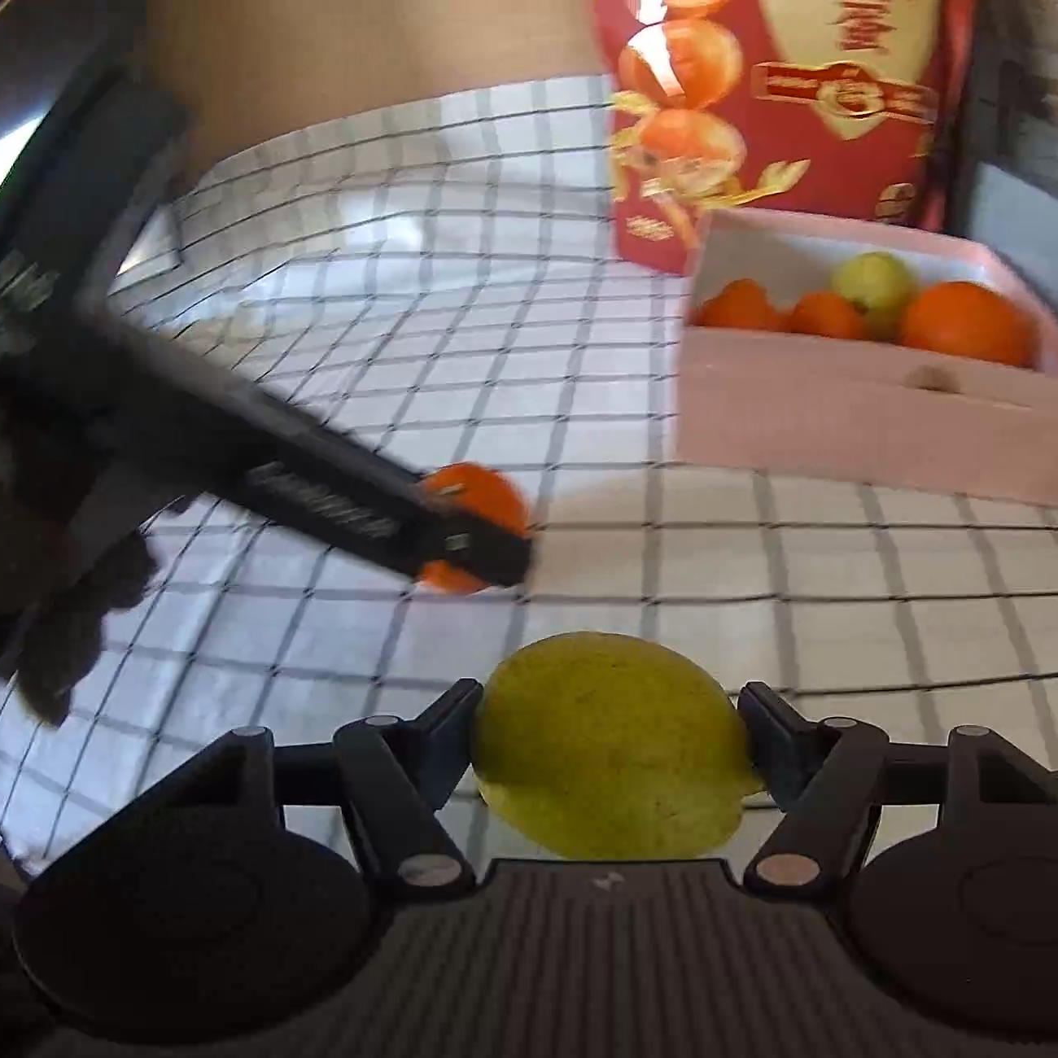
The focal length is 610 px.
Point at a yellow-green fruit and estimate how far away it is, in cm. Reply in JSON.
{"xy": [609, 747], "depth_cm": 10.0}
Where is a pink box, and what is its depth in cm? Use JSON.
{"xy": [876, 413], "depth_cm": 22.8}
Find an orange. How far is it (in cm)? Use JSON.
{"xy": [970, 321], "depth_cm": 25.2}
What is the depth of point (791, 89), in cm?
29.7
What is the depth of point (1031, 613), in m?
0.197
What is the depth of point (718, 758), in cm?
10.4
